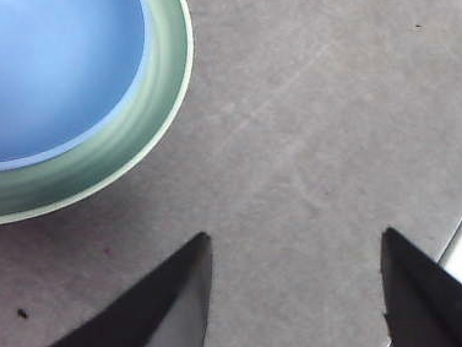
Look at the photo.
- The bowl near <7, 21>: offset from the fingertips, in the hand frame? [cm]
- 14.8 cm to the left, 1.6 cm up and 17.6 cm forward, gripper frame.
